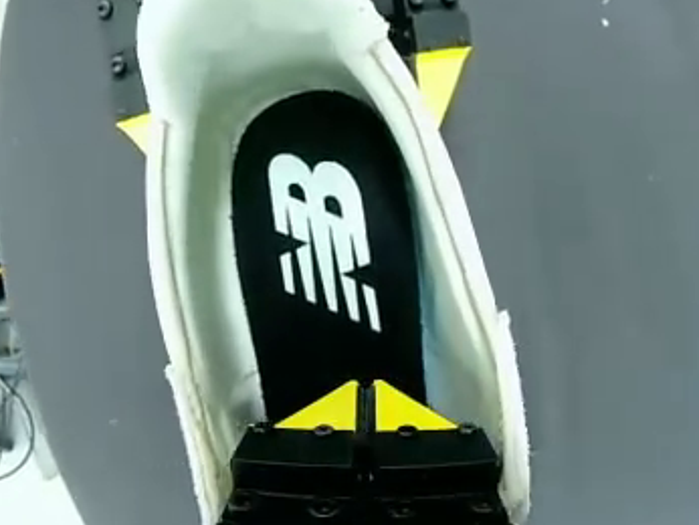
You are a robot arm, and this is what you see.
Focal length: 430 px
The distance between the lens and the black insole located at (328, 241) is 0.129 meters.
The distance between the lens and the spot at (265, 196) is 0.129 meters.
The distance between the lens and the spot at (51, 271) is 0.181 meters.
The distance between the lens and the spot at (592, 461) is 0.176 meters.
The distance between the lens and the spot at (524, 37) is 0.167 meters.
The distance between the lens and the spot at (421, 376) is 0.134 meters.
